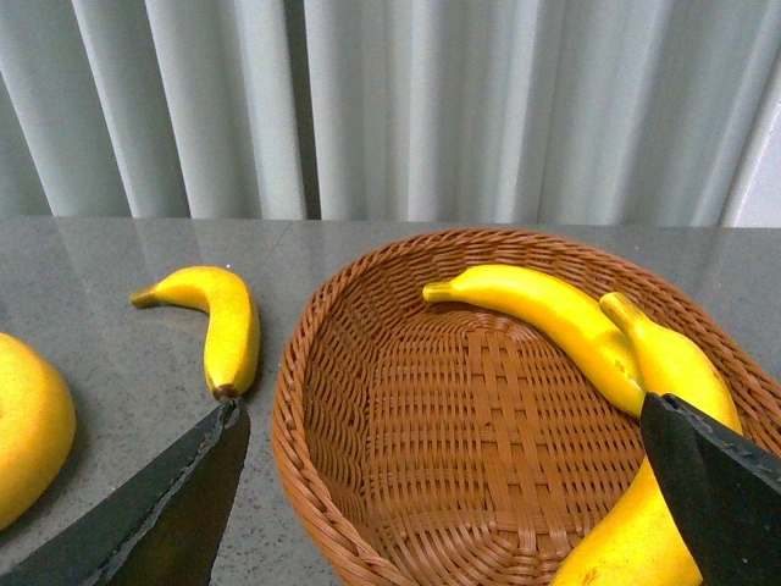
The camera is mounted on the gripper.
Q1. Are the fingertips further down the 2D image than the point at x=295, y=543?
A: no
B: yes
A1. A

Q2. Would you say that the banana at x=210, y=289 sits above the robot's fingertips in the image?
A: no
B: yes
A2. B

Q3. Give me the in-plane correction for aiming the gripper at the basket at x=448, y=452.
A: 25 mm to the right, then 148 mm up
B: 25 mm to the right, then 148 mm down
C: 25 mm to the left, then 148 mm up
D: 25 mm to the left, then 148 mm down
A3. B

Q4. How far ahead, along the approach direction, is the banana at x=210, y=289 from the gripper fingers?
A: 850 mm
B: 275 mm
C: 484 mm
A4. B

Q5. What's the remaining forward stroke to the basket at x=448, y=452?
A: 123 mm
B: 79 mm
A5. A

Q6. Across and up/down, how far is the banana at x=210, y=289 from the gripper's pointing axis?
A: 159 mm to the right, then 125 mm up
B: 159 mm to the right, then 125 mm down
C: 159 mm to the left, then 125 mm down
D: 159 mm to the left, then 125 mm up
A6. C

